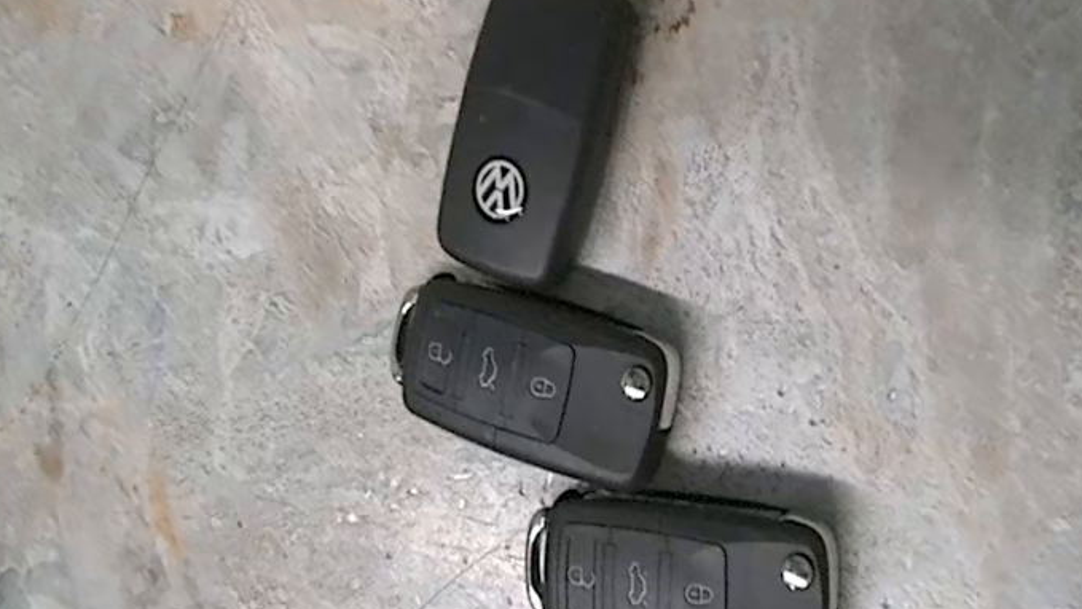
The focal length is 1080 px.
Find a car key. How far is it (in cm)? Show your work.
Position in the image: (695, 587)
Endpoints: (528, 559), (834, 607)
Apparent size = sqrt((834 - 528)^2 + (607 - 559)^2) = 310 px
Physical size: about 6.6 cm
Depth = focal length * physical size / apparent size = 1080 * 6.6 / 310 = 23.0 cm
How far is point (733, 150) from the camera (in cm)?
23.2
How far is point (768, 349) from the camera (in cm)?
22.9
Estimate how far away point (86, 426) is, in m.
0.29
